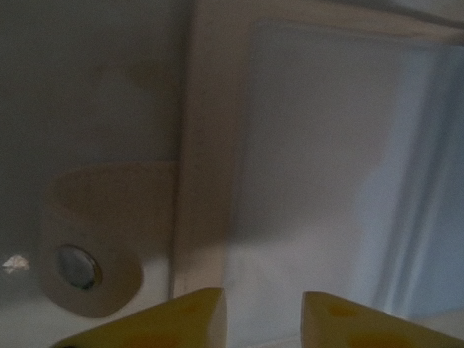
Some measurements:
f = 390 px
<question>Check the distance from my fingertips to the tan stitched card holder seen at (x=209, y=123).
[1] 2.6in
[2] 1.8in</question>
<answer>[2] 1.8in</answer>
